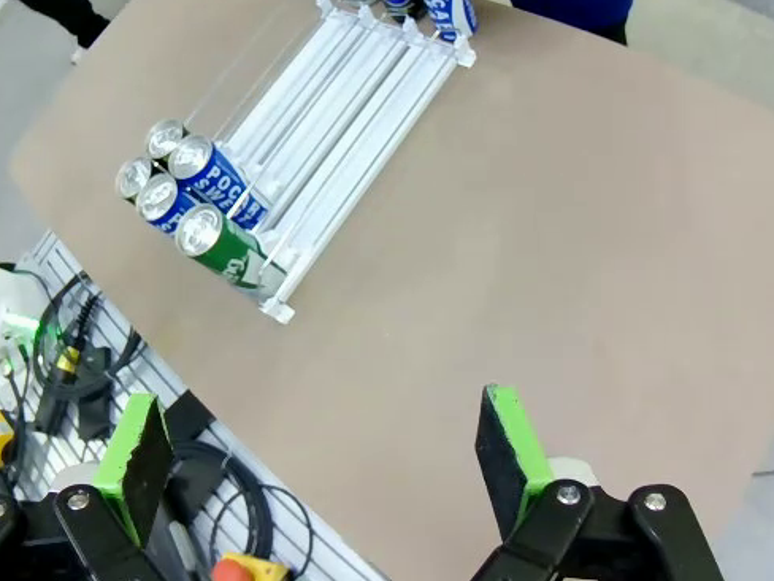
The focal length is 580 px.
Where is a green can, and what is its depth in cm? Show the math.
Location: (210, 237)
Endpoints: (215, 272), (246, 232)
Size in the image = sqrt((246 - 215)^2 + (272 - 232)^2) = 51 px
Actual size ≈ 4.8 cm
Depth = focal length * actual size / size in the image = 580 * 4.8 / 51 = 54.6 cm
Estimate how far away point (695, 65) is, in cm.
145.0
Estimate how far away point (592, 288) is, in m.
0.50
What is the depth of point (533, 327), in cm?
50.5
